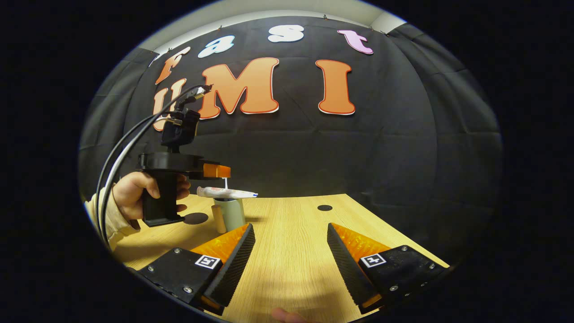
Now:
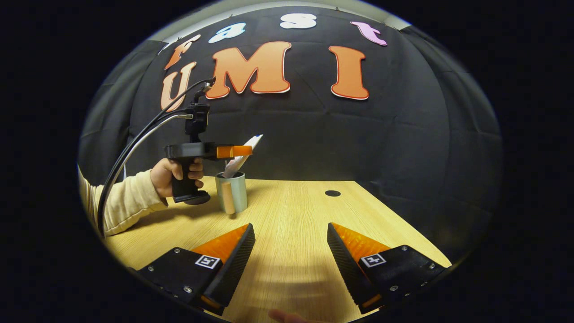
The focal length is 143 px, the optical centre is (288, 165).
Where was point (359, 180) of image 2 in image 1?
[350, 192]
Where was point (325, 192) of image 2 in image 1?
[318, 207]
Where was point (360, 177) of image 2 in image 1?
[351, 189]
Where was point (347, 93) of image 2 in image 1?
[334, 109]
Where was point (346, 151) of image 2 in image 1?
[335, 166]
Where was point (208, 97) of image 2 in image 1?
[199, 117]
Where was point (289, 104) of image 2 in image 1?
[278, 124]
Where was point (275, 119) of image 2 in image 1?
[265, 138]
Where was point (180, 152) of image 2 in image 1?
moved
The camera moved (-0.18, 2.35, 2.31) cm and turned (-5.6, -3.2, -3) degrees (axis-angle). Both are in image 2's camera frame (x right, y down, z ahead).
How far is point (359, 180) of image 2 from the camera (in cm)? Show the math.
Same point in image 1: (350, 192)
Lens distortion: too large to triangulate
Estimated depth ≈ 56.8 cm
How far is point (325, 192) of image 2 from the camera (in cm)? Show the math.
Same point in image 1: (318, 207)
Lens distortion: too large to triangulate
Estimated depth ≈ 46.3 cm
